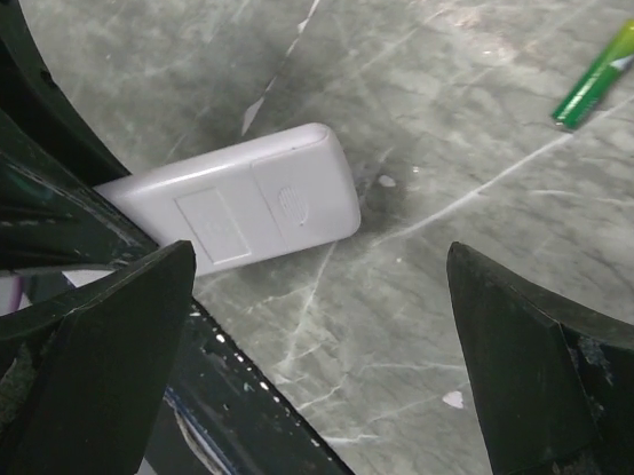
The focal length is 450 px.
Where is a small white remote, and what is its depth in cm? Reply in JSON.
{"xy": [274, 195], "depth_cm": 18.4}
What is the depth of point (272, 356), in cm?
25.5
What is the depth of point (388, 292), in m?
0.221
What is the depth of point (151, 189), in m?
0.177
